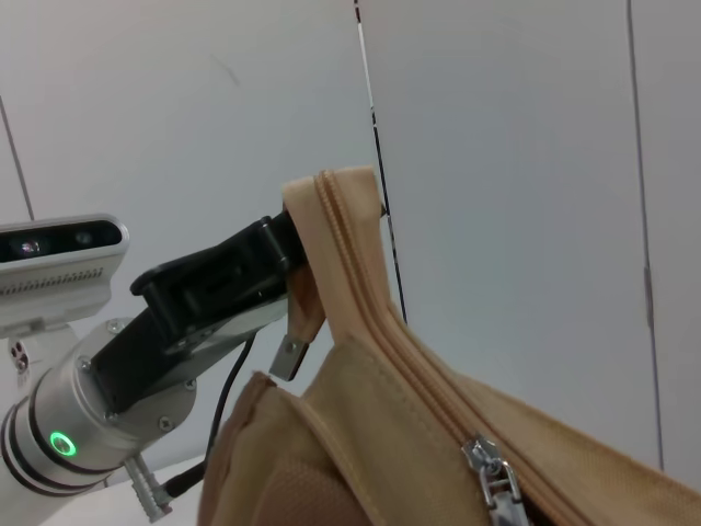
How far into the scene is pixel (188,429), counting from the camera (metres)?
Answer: 0.806
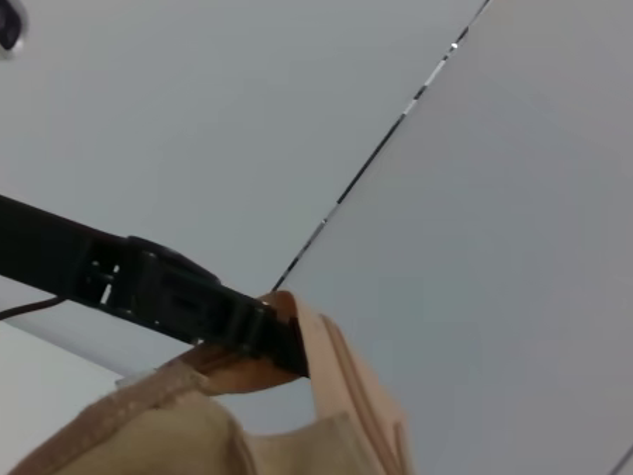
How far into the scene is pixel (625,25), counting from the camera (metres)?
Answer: 0.707
